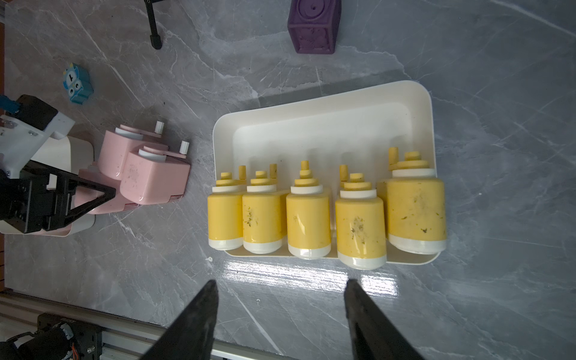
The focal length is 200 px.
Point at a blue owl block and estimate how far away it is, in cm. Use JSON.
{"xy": [76, 79], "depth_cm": 41.9}
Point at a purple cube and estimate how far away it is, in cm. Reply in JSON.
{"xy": [315, 15], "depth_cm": 23.7}
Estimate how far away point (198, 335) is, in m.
0.074
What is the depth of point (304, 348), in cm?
29.1
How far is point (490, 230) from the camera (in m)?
0.228
